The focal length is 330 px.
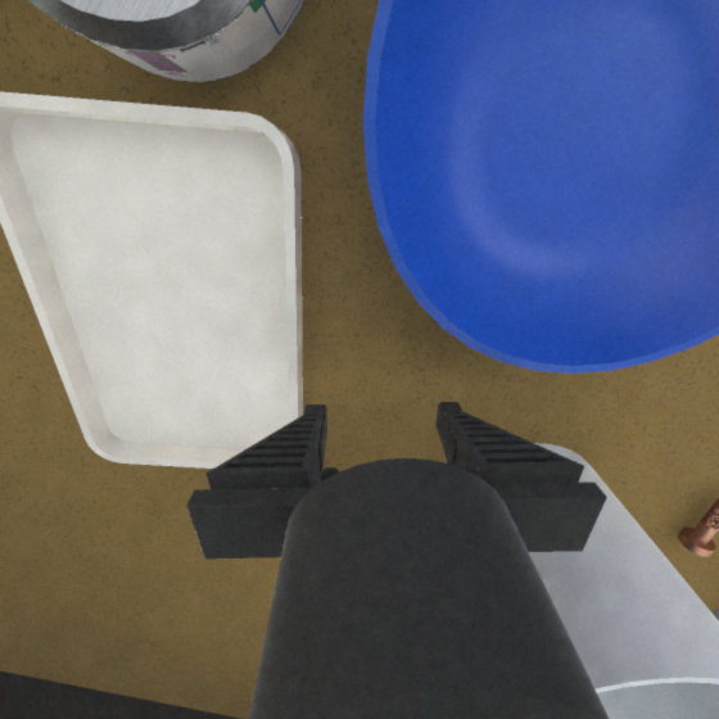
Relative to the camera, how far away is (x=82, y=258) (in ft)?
0.432

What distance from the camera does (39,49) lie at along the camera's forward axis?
105 mm

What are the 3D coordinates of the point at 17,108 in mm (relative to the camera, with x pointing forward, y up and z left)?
(102, 77, 105)

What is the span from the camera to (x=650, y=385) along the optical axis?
0.159 metres

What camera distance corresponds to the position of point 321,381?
0.160 meters

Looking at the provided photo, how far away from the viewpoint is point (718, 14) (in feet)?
0.315

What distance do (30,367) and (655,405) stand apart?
303 millimetres

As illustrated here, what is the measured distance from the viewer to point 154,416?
167 millimetres

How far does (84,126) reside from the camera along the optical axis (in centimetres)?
11.2

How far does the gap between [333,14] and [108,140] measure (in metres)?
0.084

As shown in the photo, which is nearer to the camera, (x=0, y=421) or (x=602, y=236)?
(x=602, y=236)

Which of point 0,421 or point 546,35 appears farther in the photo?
point 0,421

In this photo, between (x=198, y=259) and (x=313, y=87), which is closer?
(x=313, y=87)

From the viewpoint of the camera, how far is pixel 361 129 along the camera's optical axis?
114 mm

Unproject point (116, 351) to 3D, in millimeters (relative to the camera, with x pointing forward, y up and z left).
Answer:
(150, 4, 110)

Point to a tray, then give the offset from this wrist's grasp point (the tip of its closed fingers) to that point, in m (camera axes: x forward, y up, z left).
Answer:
[159,270], offset (-0.004, 0.059, 0.089)

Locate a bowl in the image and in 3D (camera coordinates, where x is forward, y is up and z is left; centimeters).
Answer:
[551, 173], at (11.6, 6.5, -6.7)

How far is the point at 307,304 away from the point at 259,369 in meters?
0.038

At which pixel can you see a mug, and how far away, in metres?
[633, 618], 0.104 metres

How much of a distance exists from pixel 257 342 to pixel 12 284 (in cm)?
10.4

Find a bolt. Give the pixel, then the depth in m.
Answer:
[702, 533], 0.193 m
